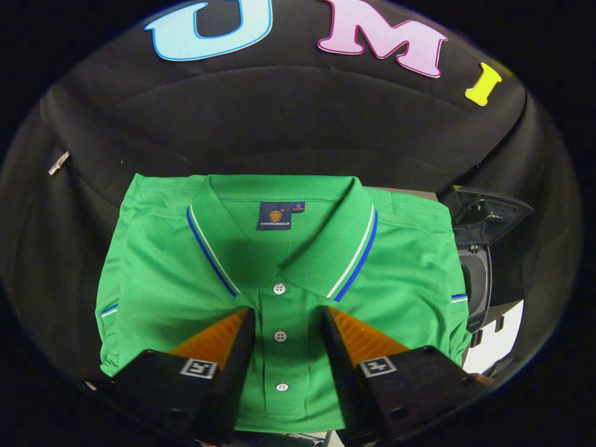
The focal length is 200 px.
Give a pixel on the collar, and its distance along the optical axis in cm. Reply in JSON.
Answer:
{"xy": [344, 248], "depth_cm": 16.8}

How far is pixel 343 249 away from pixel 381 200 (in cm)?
9.4

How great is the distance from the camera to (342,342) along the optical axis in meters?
0.090

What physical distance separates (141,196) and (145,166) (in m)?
0.573

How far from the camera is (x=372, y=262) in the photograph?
0.567ft

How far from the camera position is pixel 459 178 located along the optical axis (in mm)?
827

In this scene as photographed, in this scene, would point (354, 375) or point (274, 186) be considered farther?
point (274, 186)

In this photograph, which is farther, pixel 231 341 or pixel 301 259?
pixel 301 259

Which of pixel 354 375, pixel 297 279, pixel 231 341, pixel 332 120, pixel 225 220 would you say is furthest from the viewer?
pixel 332 120

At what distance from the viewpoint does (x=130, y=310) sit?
0.131 m

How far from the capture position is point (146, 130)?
44.1 cm

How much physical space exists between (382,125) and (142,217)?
71.7 centimetres

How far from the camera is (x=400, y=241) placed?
18.5cm

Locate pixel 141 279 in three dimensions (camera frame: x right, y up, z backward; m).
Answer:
(-0.156, -0.063, -0.152)

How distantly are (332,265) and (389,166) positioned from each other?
78.6 centimetres

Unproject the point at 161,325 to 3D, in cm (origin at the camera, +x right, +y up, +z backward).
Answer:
(-12.1, -10.3, -12.9)

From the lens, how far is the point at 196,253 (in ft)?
0.584

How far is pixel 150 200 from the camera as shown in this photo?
20.9 cm
